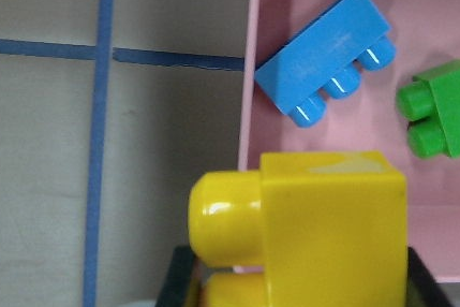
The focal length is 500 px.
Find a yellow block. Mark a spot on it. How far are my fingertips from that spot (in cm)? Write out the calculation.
Where the fingertips would meet: at (299, 268), depth ≈ 16.0 cm
Yellow block: at (318, 217), depth ≈ 13.9 cm
Forward = object depth - fingertip depth = 13.9 - 16.0 = -2.1 cm
Right of the fingertips ≈ 0.4 cm
Down from the fingertips ≈ -2.2 cm
Total distance = √(forward² + right² + down²) = √((-2.1)² + 0.4² + (-2.2)²) = 3.1 cm
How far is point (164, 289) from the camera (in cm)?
12.7
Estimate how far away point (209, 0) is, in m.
0.343
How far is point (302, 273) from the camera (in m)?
0.140
